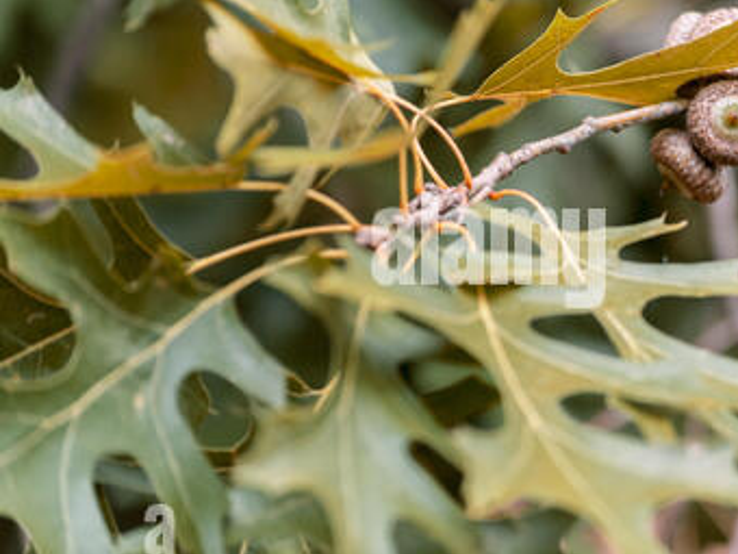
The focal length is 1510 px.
Query: Compute the norm of the vector from the green leaf at (628,376) to the lobed leaf at (630,72). (in inches) Tell me briefly.
Result: I'd say 2.1 in.
Query: What's the as-the-crow-flies distance from the cluster of acorn at (715,116) to the leaf stem at (263,244)? (in inches) Tell me briefly.
Result: ~2.9 in
